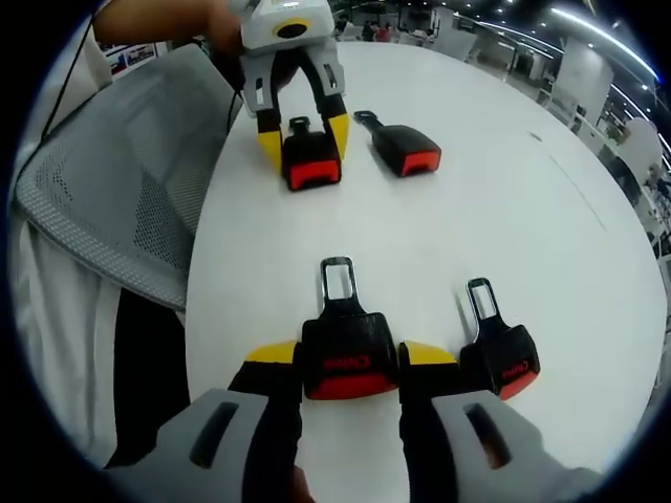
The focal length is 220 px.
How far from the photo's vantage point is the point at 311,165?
189 millimetres

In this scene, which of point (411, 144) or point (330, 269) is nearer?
point (330, 269)

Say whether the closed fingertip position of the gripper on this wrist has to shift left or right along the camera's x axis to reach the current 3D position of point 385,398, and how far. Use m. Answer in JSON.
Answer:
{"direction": "right", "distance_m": 0.023}

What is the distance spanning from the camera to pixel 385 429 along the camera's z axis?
10.3 centimetres

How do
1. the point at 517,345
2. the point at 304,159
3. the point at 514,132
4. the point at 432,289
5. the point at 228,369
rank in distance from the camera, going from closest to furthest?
the point at 517,345
the point at 228,369
the point at 432,289
the point at 304,159
the point at 514,132

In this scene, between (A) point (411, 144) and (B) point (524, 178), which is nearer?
(A) point (411, 144)

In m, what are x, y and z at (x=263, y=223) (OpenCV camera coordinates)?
(-0.069, -0.026, 0.189)

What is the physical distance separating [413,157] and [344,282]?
139 millimetres

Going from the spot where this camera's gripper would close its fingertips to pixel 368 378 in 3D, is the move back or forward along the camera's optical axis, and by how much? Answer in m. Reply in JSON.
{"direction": "back", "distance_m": 0.022}

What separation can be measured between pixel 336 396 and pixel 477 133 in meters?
0.430

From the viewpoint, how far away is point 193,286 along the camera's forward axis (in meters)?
0.153

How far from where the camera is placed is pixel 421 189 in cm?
21.6

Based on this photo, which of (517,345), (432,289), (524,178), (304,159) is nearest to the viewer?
(517,345)

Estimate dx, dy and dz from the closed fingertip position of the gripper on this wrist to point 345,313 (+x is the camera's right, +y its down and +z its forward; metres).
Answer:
(-0.001, -0.024, 0.010)

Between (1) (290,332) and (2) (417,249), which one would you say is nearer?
(1) (290,332)

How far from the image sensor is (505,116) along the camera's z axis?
0.352 meters

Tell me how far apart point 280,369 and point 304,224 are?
130 millimetres

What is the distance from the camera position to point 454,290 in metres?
0.154

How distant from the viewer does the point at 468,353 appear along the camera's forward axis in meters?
0.114

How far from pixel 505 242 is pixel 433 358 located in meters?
0.166

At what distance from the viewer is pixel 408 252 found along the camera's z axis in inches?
6.83

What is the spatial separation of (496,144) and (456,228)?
26.3 centimetres

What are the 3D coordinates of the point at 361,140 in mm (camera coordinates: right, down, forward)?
(26, -149, 268)

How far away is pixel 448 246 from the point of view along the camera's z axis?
0.176 meters

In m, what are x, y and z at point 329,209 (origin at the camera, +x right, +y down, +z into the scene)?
(-0.010, -0.040, 0.198)

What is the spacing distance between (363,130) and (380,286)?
0.780 feet

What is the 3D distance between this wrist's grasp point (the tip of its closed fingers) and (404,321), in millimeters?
45
